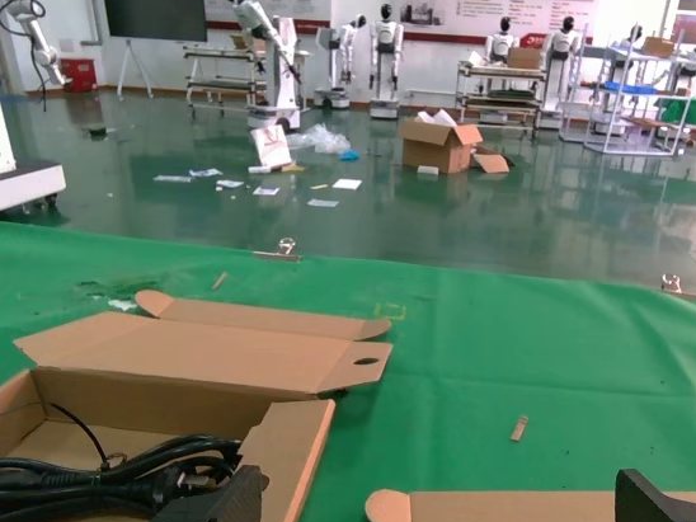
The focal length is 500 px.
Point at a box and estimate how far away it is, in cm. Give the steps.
Pixel: (441, 146)
Opposite edges: (403, 144), (470, 150)
Size in the image = √((470 − 403)² + (150 − 144)²) = 67 px
Actual size ≈ 56.9 cm
Depth = focal length × actual size ÷ size in the image = 500 × 56.9 ÷ 67 = 424.6 cm
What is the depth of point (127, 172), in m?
3.626
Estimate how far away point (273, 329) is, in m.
0.564
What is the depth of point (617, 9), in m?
5.198
